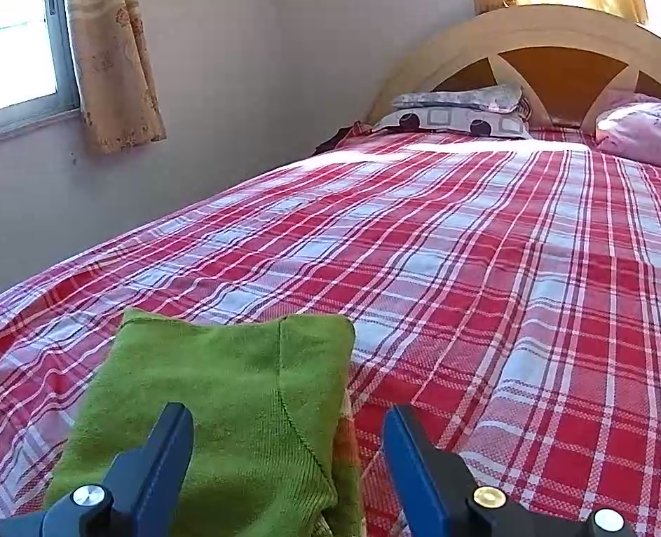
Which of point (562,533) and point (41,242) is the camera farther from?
point (41,242)
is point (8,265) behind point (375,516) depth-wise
yes
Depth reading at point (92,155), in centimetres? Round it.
141
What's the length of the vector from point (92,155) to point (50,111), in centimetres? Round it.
25
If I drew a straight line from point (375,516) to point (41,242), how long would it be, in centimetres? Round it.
153
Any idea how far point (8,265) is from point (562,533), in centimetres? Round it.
161
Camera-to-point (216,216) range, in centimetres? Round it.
81
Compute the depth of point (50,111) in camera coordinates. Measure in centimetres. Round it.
129
